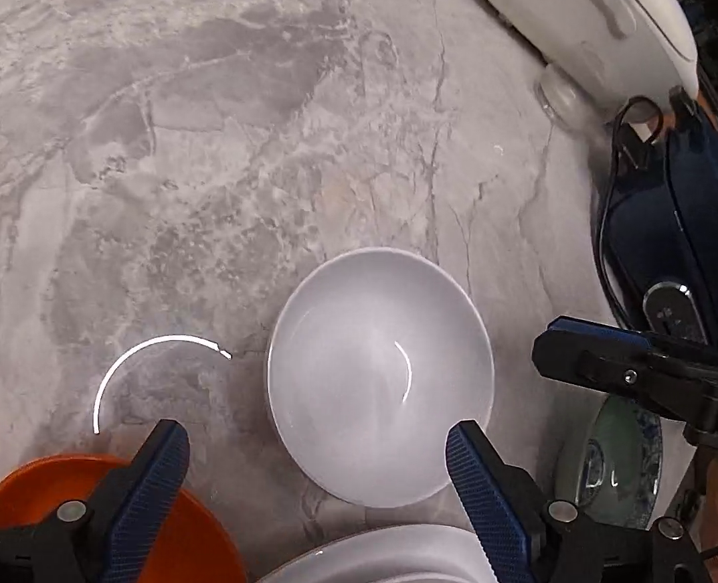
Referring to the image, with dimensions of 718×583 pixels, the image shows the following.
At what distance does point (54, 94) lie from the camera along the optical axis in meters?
0.174

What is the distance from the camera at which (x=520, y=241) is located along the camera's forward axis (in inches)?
11.93

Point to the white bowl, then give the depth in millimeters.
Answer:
[377,374], 221 millimeters

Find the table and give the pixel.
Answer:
(196, 124)

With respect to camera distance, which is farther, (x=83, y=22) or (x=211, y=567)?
(x=83, y=22)

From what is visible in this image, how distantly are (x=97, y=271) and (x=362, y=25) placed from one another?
27.7cm

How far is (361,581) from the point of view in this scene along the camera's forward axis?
16.9 centimetres

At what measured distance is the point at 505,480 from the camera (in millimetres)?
85

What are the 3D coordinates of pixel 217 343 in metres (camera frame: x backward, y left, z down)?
(-0.188, 0.067, 0.025)

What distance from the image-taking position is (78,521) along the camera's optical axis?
0.190 feet

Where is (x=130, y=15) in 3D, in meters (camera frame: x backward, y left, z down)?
(-0.207, 0.151, -0.197)

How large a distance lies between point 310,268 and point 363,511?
13.5 centimetres

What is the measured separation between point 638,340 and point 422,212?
0.505 ft

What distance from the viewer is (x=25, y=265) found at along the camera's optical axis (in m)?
0.152

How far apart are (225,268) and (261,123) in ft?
0.310

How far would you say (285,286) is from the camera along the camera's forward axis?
0.211m

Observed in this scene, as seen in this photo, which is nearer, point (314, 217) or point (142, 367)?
point (142, 367)

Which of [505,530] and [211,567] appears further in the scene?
[211,567]

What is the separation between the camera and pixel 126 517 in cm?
6.5
